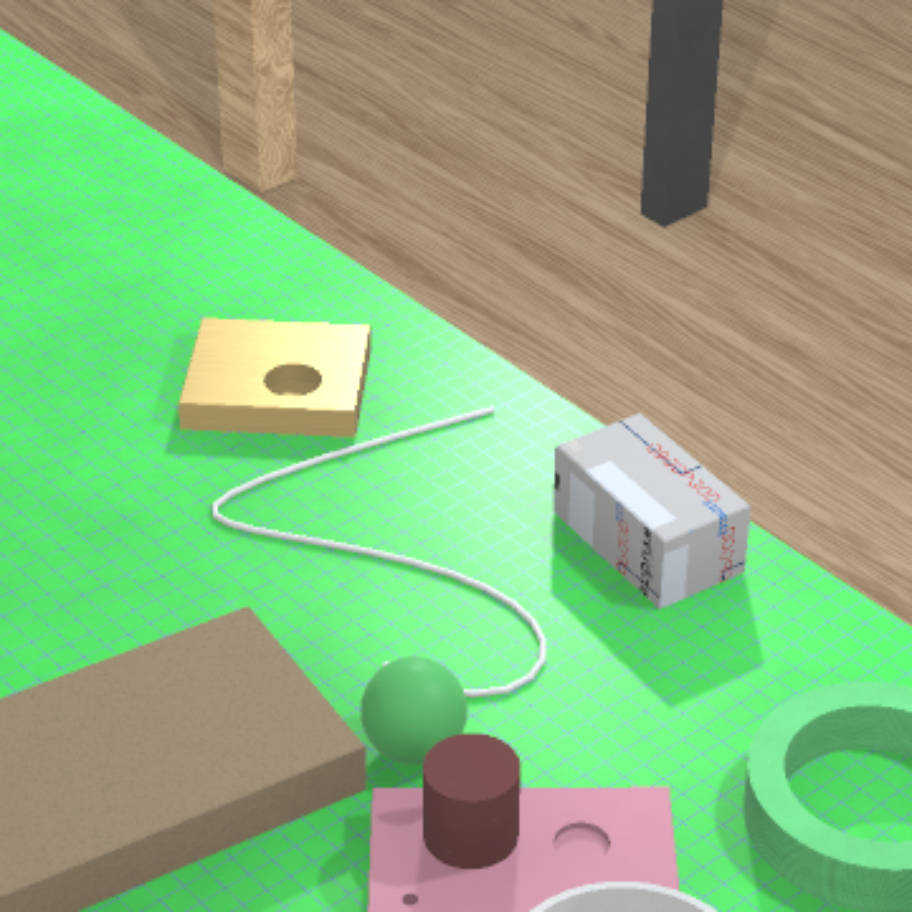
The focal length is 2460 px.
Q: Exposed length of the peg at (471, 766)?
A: Roughly 3.6 cm.
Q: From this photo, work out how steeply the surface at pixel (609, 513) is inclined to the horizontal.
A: Roughly 89 deg.
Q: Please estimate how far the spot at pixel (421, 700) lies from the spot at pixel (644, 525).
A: Roughly 14.6 cm.
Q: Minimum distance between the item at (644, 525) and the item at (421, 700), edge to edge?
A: Roughly 11.5 cm.
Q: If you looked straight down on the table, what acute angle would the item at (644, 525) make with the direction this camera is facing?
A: Roughly 33 deg.
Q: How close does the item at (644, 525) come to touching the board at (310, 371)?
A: Roughly 10.8 cm.
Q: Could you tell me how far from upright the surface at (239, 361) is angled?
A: Roughly 90 deg.
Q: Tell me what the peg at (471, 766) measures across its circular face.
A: Roughly 3.7 cm.
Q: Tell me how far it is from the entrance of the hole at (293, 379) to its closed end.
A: Roughly 1.0 cm.
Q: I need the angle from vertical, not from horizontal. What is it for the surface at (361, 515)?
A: Roughly 90 deg.
